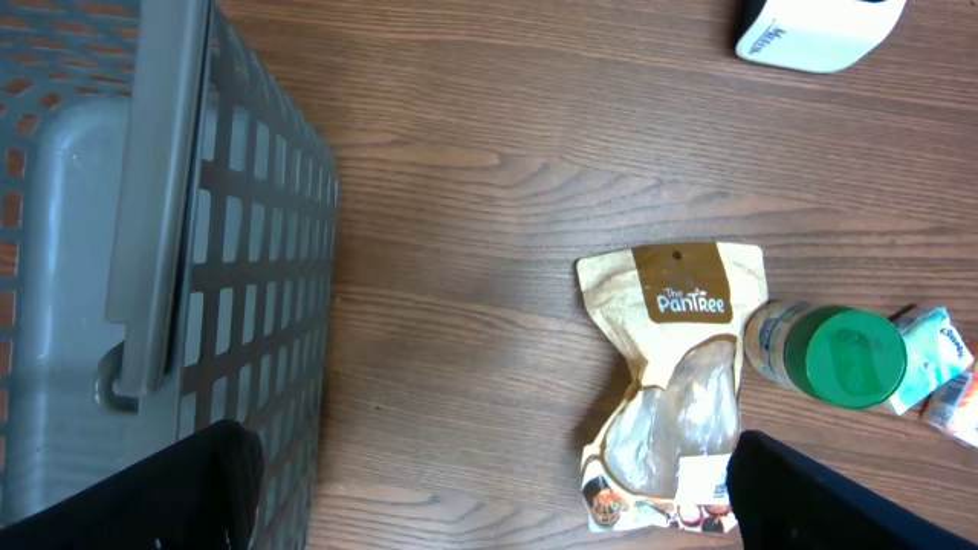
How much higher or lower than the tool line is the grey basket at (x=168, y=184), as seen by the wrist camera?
3.6 cm up
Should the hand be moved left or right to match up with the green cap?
right
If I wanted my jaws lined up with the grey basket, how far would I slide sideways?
8.5 cm to the left
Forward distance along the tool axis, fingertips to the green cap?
19.7 cm
